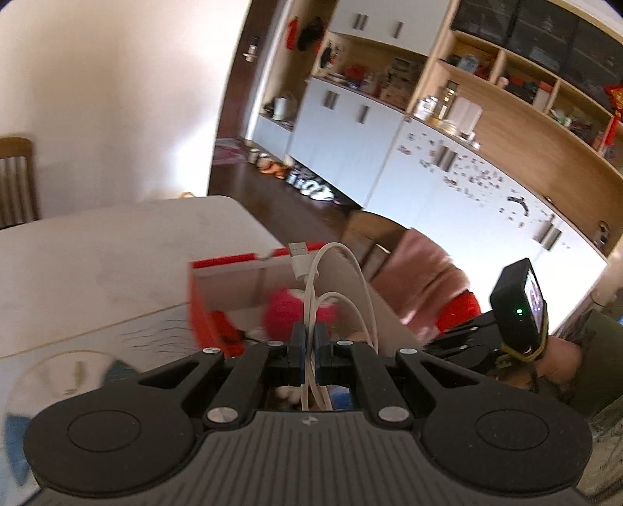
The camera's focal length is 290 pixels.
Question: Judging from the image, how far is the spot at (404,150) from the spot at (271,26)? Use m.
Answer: 1.97 meters

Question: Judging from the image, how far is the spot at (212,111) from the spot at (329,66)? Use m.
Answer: 1.61 meters

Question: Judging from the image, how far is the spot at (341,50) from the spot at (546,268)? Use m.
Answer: 2.39 meters

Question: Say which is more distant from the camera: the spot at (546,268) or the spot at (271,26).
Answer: the spot at (271,26)

